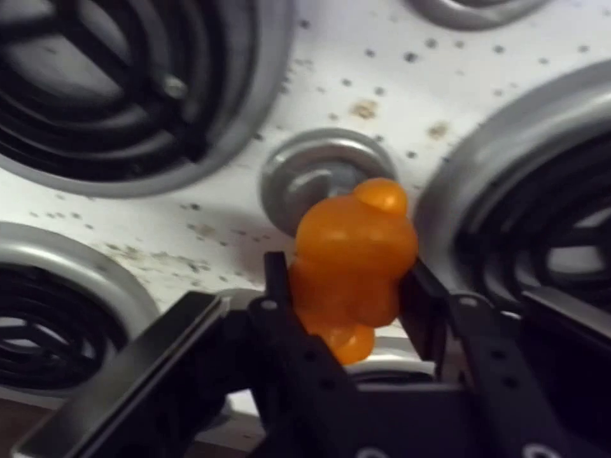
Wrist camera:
Which of point <326, 262> and point <247, 259> is at the front, depth-wise?
=> Point <326, 262>
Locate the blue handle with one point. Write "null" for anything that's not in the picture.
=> null
Check whether the distance from the camera to the stove seen at <222, 214> is below 6 inches. (yes/no)
Write "null" for anything that's not in the picture.
=> No
What is the distance between the camera and point <331, 110>?
=> ~6.4 inches
